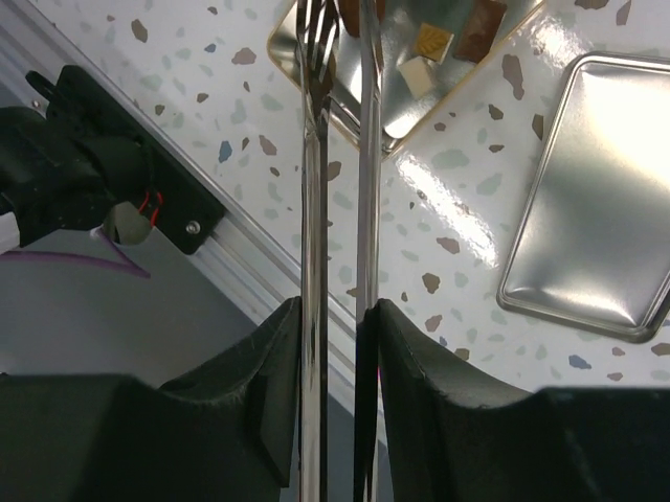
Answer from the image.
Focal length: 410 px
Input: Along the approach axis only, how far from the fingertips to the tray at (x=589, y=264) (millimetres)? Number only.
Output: 114
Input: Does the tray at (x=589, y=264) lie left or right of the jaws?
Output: right
